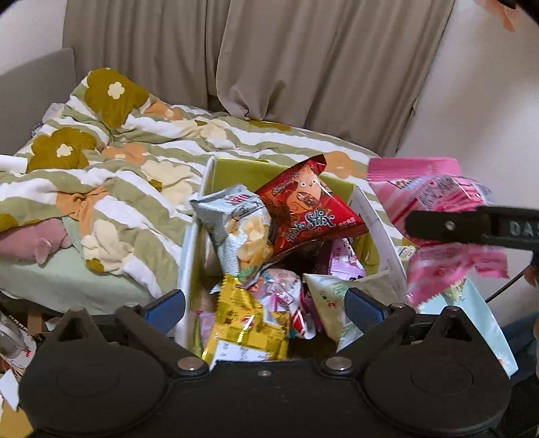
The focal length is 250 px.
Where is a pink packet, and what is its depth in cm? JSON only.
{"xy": [434, 198], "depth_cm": 13.9}
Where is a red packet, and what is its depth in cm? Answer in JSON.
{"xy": [310, 212], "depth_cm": 26.7}
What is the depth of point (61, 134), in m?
0.661
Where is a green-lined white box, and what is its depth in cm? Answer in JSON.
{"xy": [235, 171], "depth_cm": 36.1}
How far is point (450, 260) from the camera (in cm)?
12.7
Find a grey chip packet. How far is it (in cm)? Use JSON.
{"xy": [239, 232], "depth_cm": 24.5}
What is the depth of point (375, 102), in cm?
128.3
